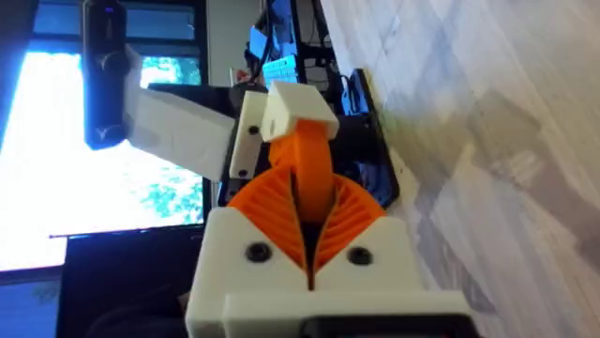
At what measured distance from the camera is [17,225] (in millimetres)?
1537

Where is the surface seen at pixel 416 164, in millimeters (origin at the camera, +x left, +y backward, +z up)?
(-122, -371, 0)

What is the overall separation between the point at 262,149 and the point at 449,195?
0.181m

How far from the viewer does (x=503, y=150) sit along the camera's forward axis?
0.852ft

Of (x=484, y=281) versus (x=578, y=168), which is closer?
(x=578, y=168)

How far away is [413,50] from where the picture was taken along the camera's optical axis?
36.7 centimetres

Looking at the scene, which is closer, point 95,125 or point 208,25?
point 95,125

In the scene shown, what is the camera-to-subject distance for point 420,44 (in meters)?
0.356

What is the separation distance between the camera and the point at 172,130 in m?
0.284

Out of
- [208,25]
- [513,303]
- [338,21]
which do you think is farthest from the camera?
[208,25]

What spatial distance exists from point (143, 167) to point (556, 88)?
2016mm

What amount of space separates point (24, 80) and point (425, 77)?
2244 mm

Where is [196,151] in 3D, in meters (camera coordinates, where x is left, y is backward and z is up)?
(0.090, -0.287, 0.011)

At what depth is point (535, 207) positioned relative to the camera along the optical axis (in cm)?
23.5

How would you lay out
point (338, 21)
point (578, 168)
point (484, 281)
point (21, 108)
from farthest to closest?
point (21, 108)
point (338, 21)
point (484, 281)
point (578, 168)

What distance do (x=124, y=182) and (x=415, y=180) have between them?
187.3 centimetres

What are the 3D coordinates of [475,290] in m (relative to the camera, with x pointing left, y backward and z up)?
(-0.146, -0.292, -0.107)

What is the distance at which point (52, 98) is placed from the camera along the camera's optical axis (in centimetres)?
187.8

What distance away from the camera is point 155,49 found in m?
2.267

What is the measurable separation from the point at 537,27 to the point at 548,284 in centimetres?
17.1

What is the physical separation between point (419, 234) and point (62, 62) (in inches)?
89.93

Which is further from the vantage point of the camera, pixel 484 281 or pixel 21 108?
pixel 21 108

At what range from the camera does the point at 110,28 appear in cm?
25.6
